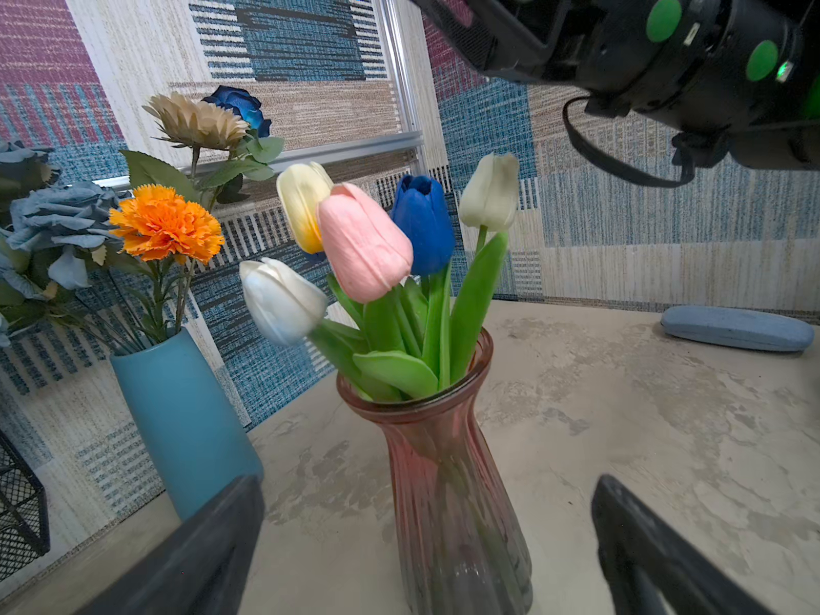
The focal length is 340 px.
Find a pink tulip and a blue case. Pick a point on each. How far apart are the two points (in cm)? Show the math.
Pink tulip: pixel (365, 244), depth ≈ 13.2 cm
Blue case: pixel (734, 327), depth ≈ 47.1 cm
Gap in the image plane ≈ 45.3 cm
Depth gap = 47.1 - 13.2 = 33.9 cm
Total distance = √(gap in the image plane² + depth gap²) = √(45.3² + 33.9²) = 56.6 cm
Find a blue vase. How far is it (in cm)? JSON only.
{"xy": [201, 451], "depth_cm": 39.1}
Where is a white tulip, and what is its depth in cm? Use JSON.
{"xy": [286, 302], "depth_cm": 16.2}
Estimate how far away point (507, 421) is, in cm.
45.9
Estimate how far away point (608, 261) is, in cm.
69.0
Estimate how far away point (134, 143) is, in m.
0.475
